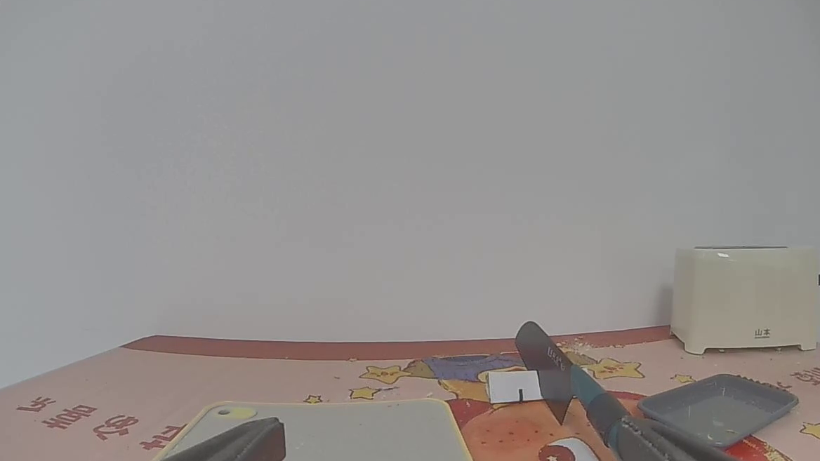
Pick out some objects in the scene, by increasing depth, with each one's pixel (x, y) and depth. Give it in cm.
1. gray rectangular tray: [719, 410], 28.9 cm
2. white toaster: [741, 296], 44.6 cm

